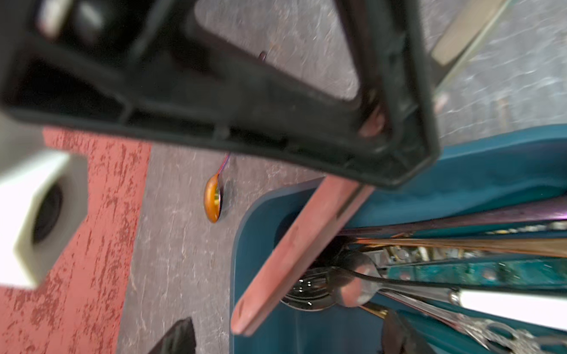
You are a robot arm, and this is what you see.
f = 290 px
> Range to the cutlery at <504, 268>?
0.158 metres.
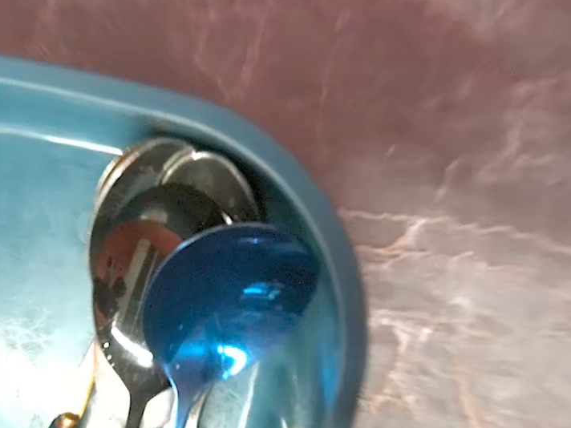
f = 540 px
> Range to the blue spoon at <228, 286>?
0.120 metres.
